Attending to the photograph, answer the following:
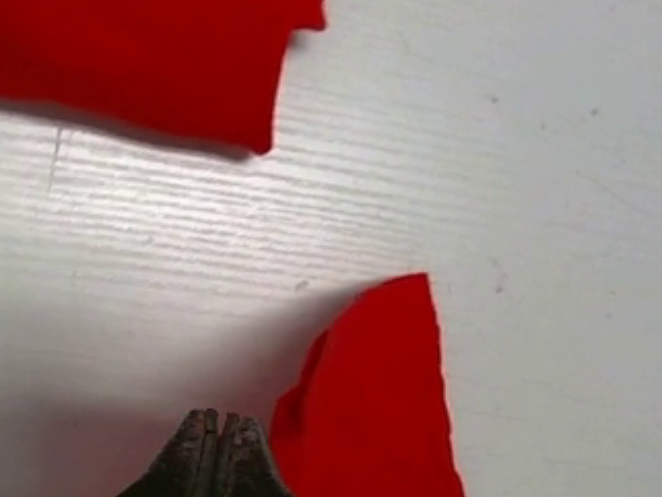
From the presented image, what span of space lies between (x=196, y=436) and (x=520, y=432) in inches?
6.94

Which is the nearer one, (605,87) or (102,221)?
(102,221)

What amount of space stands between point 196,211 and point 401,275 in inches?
2.68

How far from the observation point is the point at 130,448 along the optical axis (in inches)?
9.18

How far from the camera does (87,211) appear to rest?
230mm

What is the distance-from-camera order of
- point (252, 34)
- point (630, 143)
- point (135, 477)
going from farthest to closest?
point (630, 143), point (135, 477), point (252, 34)

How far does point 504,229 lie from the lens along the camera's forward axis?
0.273 m

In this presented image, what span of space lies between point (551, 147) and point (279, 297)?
0.105m

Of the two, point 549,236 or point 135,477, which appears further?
point 549,236

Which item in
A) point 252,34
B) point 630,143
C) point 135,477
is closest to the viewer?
point 252,34

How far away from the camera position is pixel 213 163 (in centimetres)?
24.3

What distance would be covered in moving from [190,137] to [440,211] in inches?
3.26

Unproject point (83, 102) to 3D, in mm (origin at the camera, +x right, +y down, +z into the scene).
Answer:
(-64, -38, 210)

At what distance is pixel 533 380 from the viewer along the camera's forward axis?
0.908ft

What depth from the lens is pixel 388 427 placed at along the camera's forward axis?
0.243 metres

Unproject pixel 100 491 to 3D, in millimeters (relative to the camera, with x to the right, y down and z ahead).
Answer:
(-69, 72, 230)

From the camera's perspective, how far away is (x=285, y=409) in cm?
24.0

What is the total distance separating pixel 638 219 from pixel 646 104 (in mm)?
39

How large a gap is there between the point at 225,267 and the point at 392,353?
57mm

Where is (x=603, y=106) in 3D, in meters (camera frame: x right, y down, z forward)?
(0.090, -0.046, 0.285)

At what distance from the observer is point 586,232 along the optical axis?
0.283m

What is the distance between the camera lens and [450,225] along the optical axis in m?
0.267

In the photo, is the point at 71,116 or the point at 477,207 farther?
the point at 477,207
